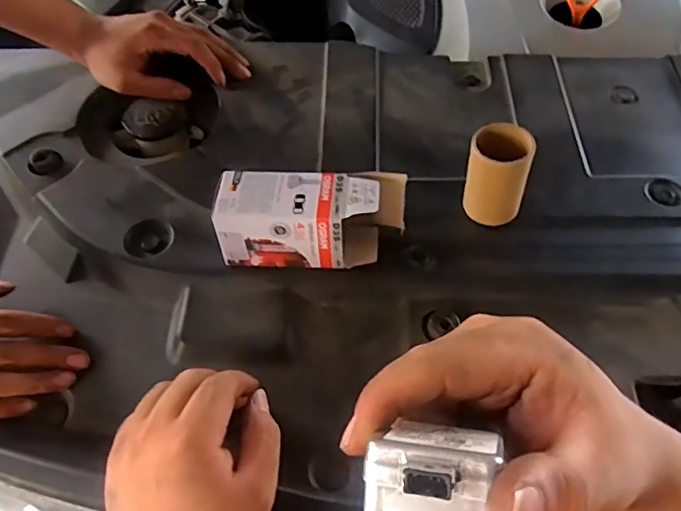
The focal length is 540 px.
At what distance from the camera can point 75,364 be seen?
388 millimetres

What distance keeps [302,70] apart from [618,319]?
35.5cm

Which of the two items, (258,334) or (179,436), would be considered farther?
(258,334)

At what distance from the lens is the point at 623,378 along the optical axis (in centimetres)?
37.3

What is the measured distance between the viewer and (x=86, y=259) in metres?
0.431

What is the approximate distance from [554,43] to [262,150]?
0.349 m

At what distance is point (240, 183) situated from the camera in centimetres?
38.7

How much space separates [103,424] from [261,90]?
0.323 metres

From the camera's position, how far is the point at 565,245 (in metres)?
0.415

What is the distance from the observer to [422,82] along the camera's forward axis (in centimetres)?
52.7

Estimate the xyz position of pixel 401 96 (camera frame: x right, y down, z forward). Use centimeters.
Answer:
(5.8, -15.1, 51.7)

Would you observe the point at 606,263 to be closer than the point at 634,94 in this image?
Yes

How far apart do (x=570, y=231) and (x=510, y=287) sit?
7.0 centimetres

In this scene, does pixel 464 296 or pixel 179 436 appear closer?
pixel 179 436

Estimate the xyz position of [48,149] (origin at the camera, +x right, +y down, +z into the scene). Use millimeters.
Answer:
(-260, -95, 477)

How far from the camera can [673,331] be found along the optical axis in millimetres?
386

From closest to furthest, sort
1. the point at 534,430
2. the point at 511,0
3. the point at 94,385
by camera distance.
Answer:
the point at 534,430 < the point at 94,385 < the point at 511,0

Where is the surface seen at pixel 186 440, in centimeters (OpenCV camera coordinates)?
(-8.3, 9.9, 29.0)

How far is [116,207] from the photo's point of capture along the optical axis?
444 millimetres

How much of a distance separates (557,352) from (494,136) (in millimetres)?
225

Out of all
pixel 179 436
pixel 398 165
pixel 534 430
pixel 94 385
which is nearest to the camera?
pixel 534 430

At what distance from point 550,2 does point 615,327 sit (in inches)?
16.19

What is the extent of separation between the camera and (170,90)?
20.03 inches
